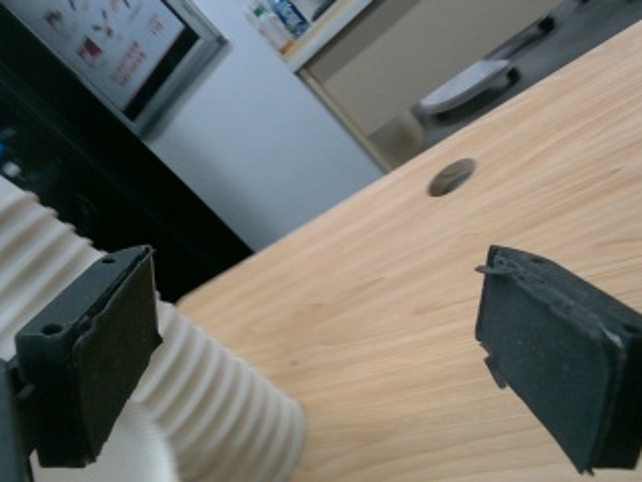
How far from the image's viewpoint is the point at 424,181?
1.464 ft

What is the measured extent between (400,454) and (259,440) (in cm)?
9.1

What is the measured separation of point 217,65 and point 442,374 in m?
1.523

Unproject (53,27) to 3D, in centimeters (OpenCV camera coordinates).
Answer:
(-101.5, -81.3, 155.4)

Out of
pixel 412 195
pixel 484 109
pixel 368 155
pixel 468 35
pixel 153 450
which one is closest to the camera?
pixel 153 450

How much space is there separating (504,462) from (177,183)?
169.9 centimetres

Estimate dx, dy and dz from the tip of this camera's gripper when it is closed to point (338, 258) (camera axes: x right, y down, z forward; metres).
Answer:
(0.019, 0.011, 0.347)

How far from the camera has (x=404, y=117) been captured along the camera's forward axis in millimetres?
2003

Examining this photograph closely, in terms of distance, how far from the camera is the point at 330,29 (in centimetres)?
139.0

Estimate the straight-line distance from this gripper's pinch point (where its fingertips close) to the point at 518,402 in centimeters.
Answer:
15.9

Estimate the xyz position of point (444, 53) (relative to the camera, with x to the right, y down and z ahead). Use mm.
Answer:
(378, -581, 1384)

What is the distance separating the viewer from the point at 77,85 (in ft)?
5.352

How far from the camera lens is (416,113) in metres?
2.102

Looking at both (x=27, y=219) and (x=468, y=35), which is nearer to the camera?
(x=27, y=219)

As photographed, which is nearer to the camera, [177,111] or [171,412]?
[171,412]

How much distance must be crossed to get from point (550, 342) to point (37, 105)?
1853 millimetres

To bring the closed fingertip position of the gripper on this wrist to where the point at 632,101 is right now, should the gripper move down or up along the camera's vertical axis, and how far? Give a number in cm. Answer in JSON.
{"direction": "up", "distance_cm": 10.2}

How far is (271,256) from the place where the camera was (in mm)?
602

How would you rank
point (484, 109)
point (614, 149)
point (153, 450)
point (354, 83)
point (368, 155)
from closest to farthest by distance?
point (153, 450), point (614, 149), point (354, 83), point (368, 155), point (484, 109)

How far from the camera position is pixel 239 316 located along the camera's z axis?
0.532 metres

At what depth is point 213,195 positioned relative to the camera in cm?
193.1

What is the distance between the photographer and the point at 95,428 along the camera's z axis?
6.7 centimetres

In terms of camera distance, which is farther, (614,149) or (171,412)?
(614,149)

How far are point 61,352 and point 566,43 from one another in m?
2.081

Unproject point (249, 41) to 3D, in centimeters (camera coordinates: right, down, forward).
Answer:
(-24.3, -67.8, 145.7)

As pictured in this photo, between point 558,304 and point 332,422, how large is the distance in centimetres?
24.6

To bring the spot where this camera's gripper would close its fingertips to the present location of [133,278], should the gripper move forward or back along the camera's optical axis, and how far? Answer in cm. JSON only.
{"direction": "back", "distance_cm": 3.1}
